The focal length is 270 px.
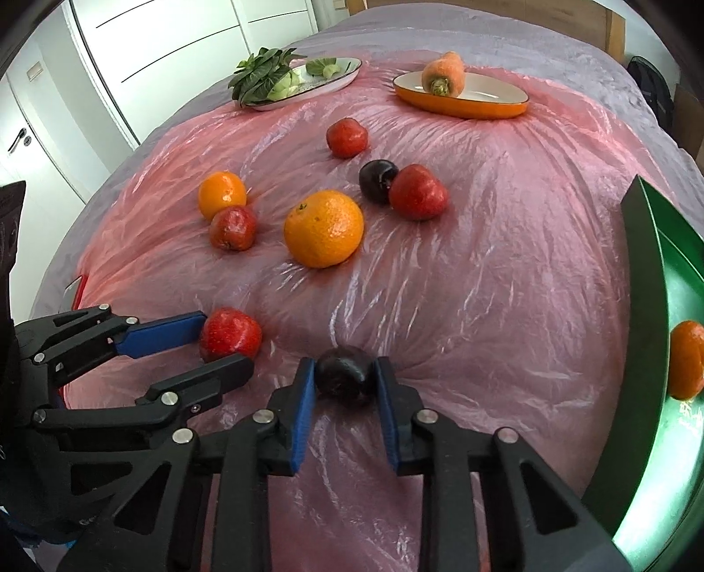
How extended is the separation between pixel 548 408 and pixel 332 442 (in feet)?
0.30

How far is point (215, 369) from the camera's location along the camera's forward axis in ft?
0.35

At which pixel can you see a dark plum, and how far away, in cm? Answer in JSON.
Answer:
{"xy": [346, 374], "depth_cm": 10.4}

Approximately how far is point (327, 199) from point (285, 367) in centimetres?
8.6

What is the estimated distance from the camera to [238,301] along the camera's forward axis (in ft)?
0.47

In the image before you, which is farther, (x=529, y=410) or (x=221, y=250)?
(x=221, y=250)

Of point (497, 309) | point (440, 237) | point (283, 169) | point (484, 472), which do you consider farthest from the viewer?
point (283, 169)

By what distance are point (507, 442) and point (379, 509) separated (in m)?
0.06

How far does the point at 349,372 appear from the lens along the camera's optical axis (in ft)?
0.34

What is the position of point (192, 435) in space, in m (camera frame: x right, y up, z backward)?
(-0.046, -0.042, -0.065)

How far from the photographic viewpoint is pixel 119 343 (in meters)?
0.10

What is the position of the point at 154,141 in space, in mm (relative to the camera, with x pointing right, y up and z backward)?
(-370, 302, -370)

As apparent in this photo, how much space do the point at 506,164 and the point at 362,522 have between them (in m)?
0.22

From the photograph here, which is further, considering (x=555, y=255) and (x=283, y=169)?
(x=283, y=169)

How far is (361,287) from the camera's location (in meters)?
0.13

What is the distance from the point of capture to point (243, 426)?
0.235 ft

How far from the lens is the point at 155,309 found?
15.1 cm

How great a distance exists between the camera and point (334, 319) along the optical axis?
0.13m
